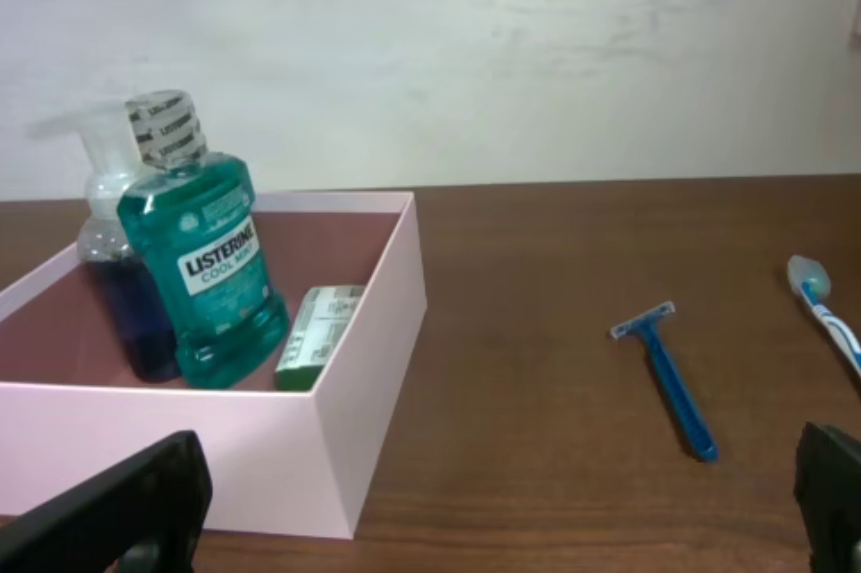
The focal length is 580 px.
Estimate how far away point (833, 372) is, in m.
0.353
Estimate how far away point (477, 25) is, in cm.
55.5
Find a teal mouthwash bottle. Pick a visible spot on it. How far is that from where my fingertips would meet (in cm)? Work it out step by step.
Where the fingertips would meet: pixel (484, 462), depth ≈ 9.5 cm
Teal mouthwash bottle: pixel (188, 206), depth ≈ 30.7 cm
Ahead = object depth − fingertip depth = 30.7 − 9.5 = 21.2 cm
Right of the fingertips ≈ -15.8 cm
Down from the fingertips ≈ -5.8 cm
Distance = √(ahead² + right² + down²) = √(21.2² + (-15.8)² + (-5.8)²) = 27.1 cm
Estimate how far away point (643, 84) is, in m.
0.578
